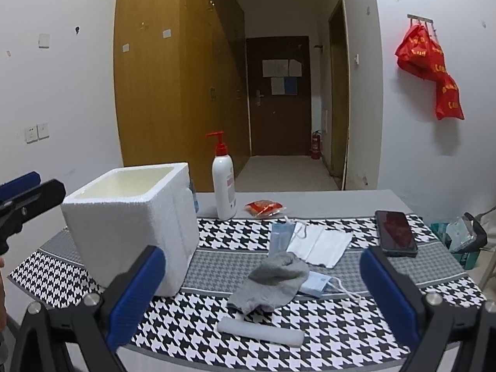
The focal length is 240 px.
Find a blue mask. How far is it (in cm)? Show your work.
Pixel: (279, 236)
Edge pixels: (279, 252), (284, 221)
Span in pixels = √((284 - 279)² + (252 - 221)²) = 31 px
True span ≈ 4.8 cm
Distance from the camera = focal length · true span / span in pixels = 240 · 4.8 / 31 = 37.2 cm
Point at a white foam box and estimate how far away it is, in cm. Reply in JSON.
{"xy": [133, 223], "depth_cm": 26.5}
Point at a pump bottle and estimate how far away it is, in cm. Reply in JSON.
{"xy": [224, 184], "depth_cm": 51.4}
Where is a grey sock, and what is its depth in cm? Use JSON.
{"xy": [271, 283], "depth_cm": 33.2}
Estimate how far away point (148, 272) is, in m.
0.09
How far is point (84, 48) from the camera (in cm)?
106.8
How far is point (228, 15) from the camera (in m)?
2.44
